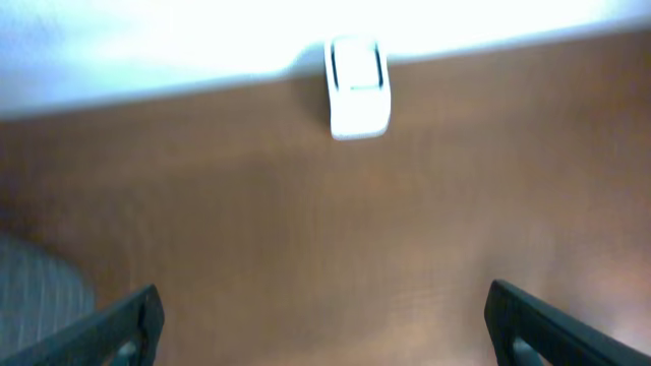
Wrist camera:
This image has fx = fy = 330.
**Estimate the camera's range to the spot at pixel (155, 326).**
0.091 metres

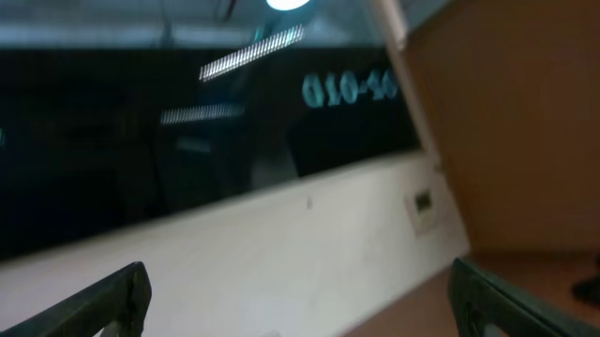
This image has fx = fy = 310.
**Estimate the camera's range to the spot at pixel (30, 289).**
0.507 metres

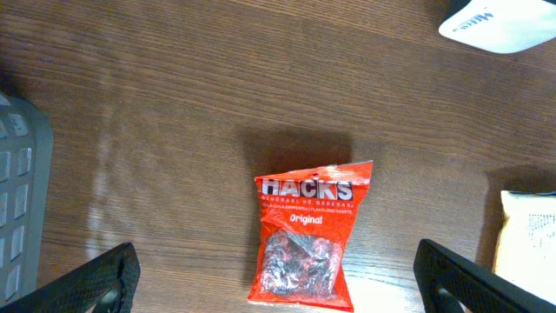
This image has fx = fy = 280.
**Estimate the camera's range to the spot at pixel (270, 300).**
0.289 metres

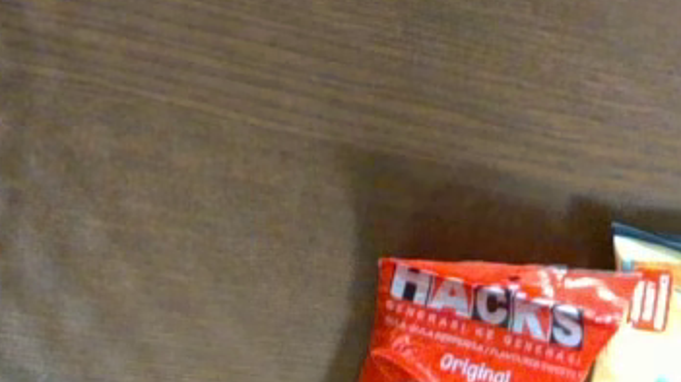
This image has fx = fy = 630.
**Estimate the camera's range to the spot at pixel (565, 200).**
0.296 metres

